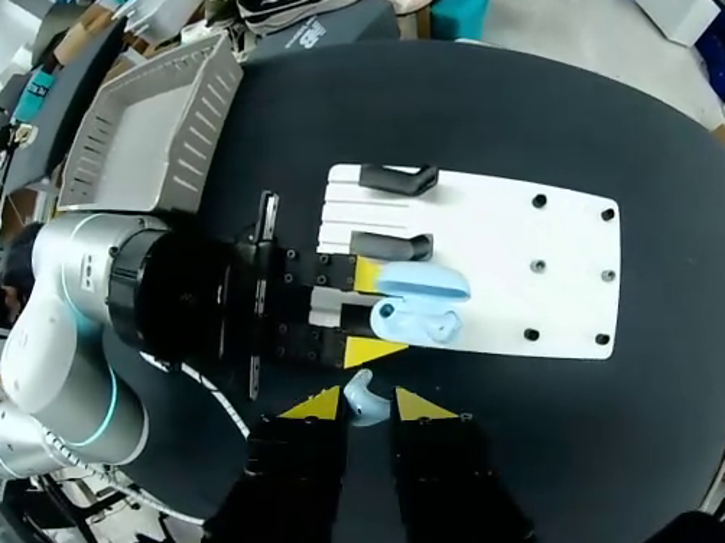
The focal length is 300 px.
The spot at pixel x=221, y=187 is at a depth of 0.321 metres.
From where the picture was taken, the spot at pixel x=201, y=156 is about 0.310 metres away.
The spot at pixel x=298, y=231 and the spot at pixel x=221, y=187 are 0.121 metres apart.
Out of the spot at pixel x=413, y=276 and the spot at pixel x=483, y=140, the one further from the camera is the spot at pixel x=483, y=140.
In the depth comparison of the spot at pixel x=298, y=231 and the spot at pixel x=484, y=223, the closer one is the spot at pixel x=484, y=223.
